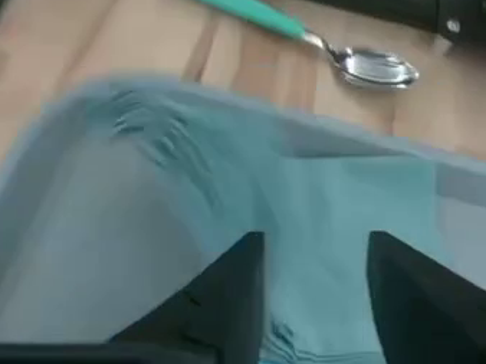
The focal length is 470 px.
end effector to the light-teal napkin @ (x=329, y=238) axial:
0.14 metres
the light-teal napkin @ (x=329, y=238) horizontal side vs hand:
right
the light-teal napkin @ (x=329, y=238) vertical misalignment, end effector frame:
down 0.08 metres
